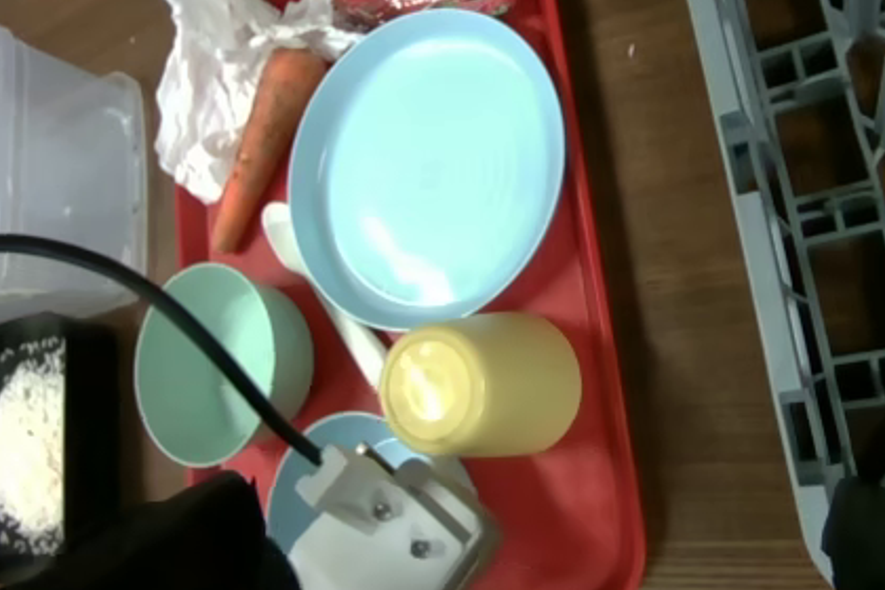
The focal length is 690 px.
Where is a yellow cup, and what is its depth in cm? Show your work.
Pixel: (483, 384)
Edge pixels: (480, 315), (480, 456)
Span in the image = 456 - 315 = 141 px
Real span ≈ 6.2 cm
Depth = focal length × real span / span in the image = 690 × 6.2 / 141 = 30.3 cm
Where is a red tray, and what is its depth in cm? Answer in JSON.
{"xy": [557, 586], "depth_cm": 34.2}
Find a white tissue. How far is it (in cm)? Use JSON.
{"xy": [234, 28], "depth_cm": 42.5}
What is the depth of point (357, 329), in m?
0.40
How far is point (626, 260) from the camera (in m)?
0.35
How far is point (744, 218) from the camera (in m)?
0.23
